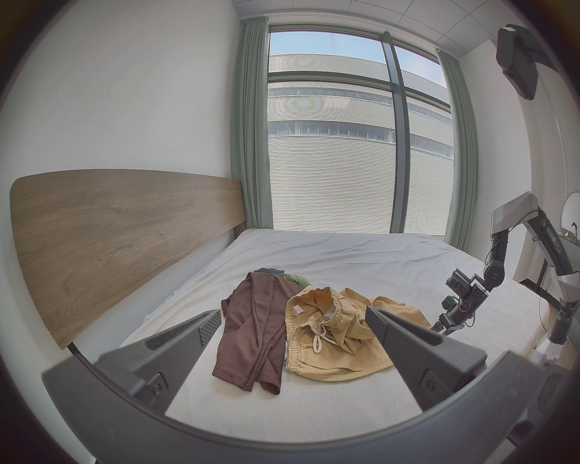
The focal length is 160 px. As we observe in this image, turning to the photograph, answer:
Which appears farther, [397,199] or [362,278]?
[397,199]

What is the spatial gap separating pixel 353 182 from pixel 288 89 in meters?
1.18

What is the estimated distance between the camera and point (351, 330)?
0.35 meters

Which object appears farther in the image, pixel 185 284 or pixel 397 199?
pixel 397 199

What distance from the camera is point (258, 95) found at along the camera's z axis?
1.12 m

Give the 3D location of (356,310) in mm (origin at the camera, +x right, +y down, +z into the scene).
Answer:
(179, 213, 377)

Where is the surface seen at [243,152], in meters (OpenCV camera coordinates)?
(-0.419, -0.718, 1.294)

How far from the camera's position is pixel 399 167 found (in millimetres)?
1367

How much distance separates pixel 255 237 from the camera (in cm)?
125.5

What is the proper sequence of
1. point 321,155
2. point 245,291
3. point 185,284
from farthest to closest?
point 321,155, point 185,284, point 245,291

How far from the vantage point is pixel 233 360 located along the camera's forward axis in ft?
0.90

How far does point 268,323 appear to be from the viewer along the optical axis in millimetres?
400

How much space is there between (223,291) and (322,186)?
1.29 metres

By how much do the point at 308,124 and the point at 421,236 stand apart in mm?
1593

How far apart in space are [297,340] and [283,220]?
1.29 m

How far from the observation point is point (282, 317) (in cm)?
42.0

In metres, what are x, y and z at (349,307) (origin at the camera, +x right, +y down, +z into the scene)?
(0.161, 0.203, 0.380)

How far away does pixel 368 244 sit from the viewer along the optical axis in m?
1.12

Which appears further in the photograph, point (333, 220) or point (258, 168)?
point (333, 220)

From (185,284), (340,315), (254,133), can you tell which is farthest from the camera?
(254,133)

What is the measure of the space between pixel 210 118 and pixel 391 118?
175.1cm

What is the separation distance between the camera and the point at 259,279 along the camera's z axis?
55.7 cm

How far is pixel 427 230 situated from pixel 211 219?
2153 mm
